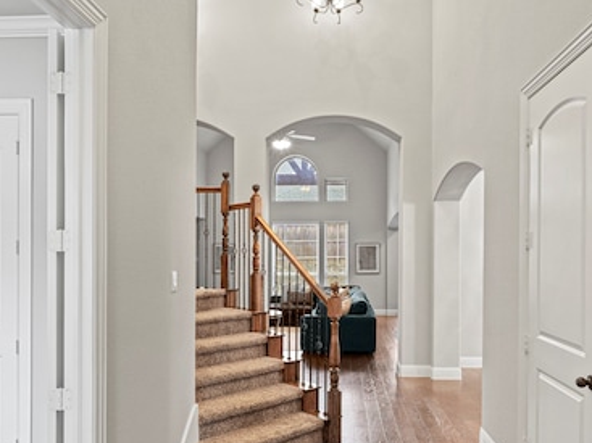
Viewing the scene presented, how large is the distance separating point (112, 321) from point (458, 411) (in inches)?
148

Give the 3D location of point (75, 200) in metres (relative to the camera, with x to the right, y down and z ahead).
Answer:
(-0.89, -0.08, 2.19)

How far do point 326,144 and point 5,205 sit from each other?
1114 cm

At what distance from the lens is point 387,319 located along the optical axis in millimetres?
12630

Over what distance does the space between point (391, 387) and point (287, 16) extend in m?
4.77

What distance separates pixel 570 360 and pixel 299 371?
8.30ft

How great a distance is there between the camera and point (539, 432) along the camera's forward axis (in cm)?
281

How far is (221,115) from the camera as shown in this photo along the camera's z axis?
6.92 m

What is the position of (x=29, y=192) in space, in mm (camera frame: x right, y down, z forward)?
(-1730, -180, 3550)

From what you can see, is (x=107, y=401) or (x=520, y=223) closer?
(x=107, y=401)

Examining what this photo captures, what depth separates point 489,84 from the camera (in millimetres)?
3929

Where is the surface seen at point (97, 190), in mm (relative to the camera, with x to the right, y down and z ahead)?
(-812, -121, 2221)

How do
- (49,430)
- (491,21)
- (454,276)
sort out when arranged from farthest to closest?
(454,276), (491,21), (49,430)

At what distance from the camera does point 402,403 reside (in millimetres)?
5183

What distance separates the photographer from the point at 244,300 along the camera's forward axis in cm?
543

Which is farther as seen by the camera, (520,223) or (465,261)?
(465,261)

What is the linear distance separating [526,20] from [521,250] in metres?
1.39

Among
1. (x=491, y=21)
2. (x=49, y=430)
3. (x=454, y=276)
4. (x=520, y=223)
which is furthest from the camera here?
(x=454, y=276)

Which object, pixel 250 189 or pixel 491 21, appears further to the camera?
pixel 250 189

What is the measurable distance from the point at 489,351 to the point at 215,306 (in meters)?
2.55

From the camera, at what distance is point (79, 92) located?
2216 millimetres

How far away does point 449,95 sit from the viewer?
217 inches

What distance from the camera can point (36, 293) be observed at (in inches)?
138
